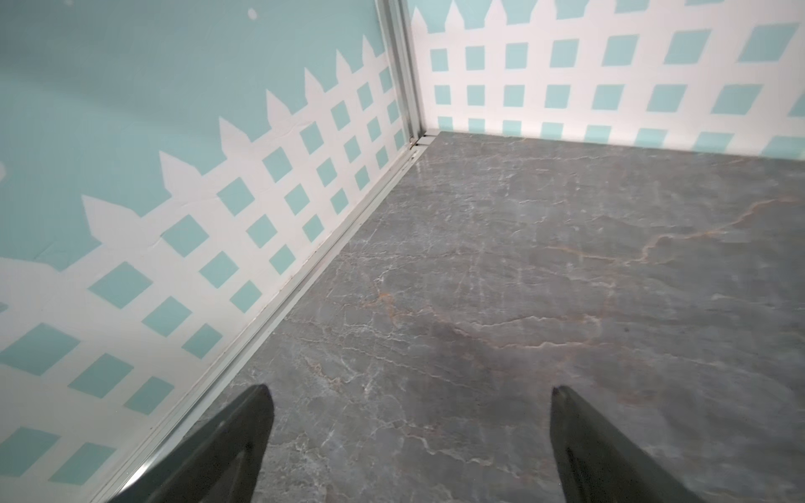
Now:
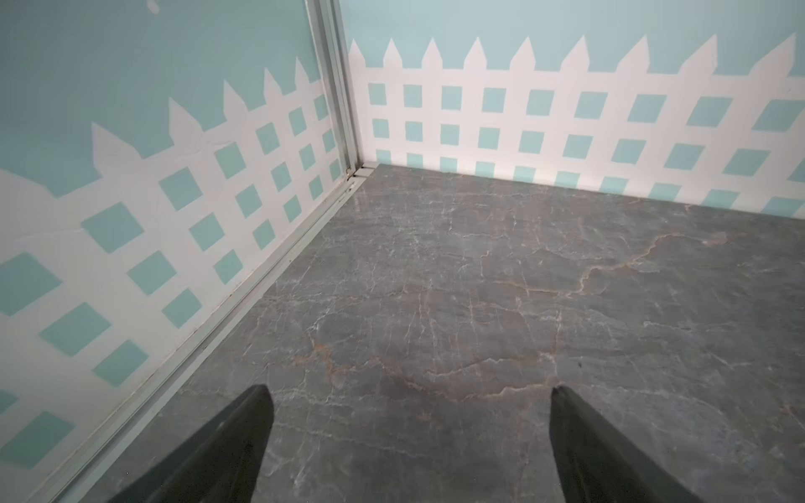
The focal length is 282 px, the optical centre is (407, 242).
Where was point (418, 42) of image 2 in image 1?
out of view
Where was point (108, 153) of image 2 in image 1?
[230, 140]
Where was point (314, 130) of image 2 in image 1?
[379, 103]
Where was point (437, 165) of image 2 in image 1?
[499, 129]
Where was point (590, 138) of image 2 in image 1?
[684, 88]
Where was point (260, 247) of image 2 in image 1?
[337, 212]
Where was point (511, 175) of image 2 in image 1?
[581, 136]
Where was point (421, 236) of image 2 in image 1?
[477, 202]
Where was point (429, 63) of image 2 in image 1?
[492, 21]
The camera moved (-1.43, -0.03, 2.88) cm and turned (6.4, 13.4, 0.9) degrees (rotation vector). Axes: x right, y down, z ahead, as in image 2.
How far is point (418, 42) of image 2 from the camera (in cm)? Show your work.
In image 1: out of view, so can't triangulate
Depth by eye ≈ 38.6 cm
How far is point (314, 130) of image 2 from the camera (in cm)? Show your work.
In image 1: (379, 103)
Lens distortion: small, but non-square pixels can throw off triangulation
Depth by eye ≈ 43.5 cm
